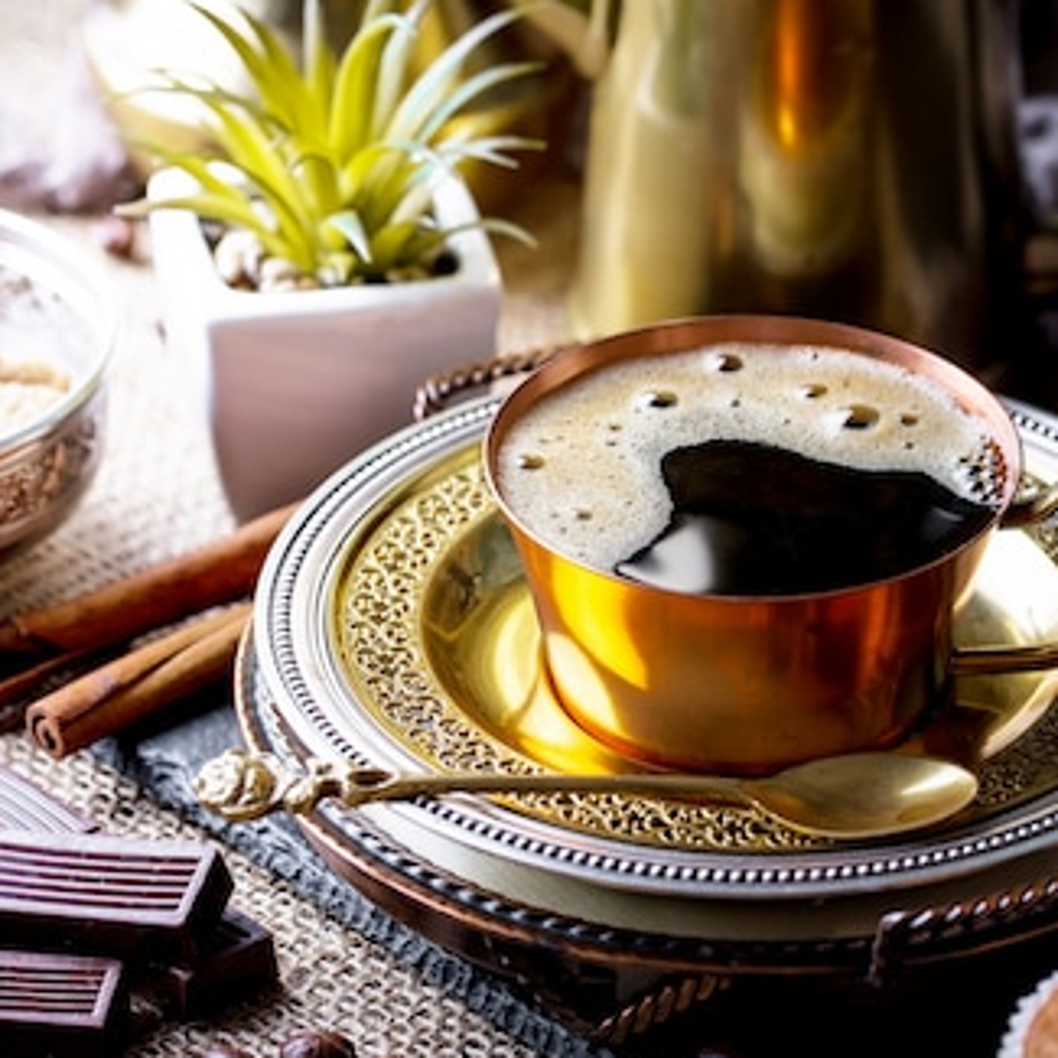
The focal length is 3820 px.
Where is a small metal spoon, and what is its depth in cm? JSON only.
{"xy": [779, 799], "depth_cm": 56.5}
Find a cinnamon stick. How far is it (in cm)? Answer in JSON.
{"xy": [112, 607], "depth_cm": 65.8}
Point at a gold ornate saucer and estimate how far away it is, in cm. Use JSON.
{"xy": [480, 701], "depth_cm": 59.9}
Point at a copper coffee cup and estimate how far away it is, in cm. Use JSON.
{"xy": [789, 636], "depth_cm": 55.8}
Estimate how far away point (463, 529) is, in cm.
63.4
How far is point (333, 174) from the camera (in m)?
0.68
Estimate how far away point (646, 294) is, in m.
0.71
